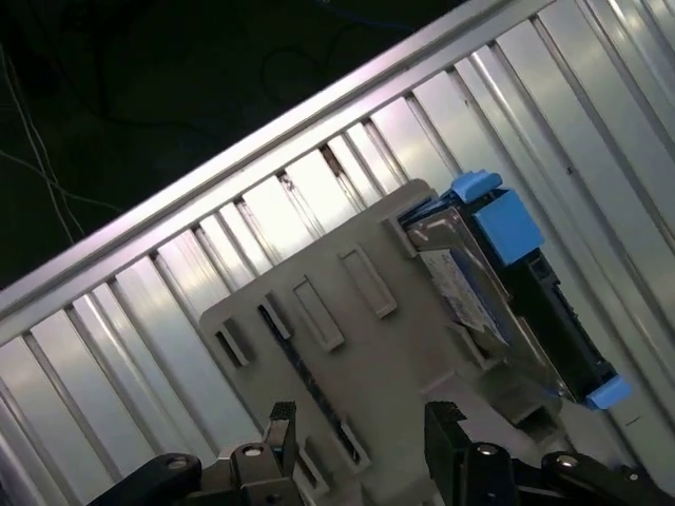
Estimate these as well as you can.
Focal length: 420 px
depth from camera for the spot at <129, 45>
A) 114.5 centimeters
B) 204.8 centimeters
A) 114.5 centimeters

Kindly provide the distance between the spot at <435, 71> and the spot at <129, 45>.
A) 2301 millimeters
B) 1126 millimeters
B) 1126 millimeters

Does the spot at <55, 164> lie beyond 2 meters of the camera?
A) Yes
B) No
B) No

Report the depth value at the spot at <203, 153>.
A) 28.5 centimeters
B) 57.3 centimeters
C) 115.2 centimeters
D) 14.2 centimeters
C) 115.2 centimeters

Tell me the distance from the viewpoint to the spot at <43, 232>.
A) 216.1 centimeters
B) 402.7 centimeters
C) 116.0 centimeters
C) 116.0 centimeters

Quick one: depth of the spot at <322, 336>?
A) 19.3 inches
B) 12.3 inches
B) 12.3 inches

